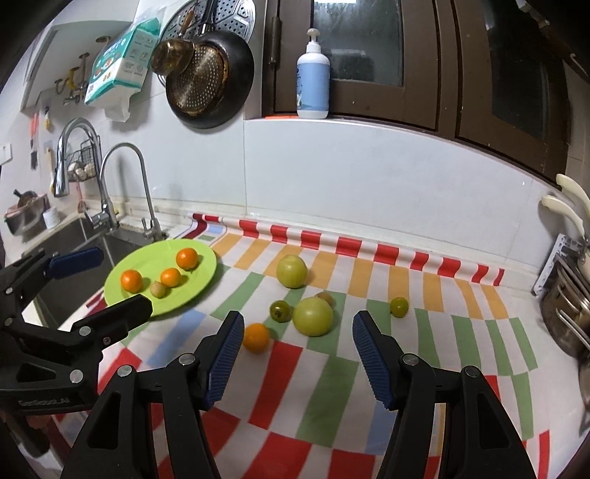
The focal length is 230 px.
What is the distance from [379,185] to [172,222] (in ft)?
1.724

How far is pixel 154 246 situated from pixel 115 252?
0.186 meters

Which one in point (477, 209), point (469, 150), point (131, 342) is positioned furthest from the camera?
point (477, 209)

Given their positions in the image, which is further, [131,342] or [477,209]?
[477,209]

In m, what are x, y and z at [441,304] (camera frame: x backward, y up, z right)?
(-0.319, -0.084, 0.238)

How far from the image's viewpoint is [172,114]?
0.409 meters

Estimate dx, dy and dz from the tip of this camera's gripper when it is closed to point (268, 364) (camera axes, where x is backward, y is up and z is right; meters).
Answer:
(-0.106, -0.090, -0.035)

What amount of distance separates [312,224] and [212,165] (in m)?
0.258

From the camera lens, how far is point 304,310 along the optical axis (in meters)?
0.265

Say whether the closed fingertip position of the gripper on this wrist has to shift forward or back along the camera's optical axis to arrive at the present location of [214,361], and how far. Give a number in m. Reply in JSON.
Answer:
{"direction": "back", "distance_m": 0.052}

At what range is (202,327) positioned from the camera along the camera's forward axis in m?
0.273

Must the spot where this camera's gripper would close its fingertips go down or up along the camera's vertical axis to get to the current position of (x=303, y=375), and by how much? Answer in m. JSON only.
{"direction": "down", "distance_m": 0.098}

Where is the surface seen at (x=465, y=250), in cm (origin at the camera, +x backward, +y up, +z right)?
(-36.5, 0.6, 33.5)

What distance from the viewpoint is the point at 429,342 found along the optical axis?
0.258 m

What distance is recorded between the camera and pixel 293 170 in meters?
0.409

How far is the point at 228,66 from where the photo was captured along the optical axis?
28.8cm

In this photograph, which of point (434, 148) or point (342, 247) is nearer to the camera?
point (434, 148)

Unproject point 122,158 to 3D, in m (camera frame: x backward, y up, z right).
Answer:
(-0.529, 0.310, -0.574)

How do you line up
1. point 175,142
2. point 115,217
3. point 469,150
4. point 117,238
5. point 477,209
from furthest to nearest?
point 115,217, point 117,238, point 175,142, point 477,209, point 469,150

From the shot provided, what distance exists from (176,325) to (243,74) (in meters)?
0.433

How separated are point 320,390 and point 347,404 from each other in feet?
0.107

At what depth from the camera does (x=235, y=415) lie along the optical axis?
0.587 ft

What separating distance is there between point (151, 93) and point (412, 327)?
2.513ft

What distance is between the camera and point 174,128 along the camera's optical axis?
0.428 meters

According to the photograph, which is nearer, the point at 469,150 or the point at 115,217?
the point at 469,150

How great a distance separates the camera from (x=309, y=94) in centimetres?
33.0

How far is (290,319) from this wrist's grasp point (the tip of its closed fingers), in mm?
176
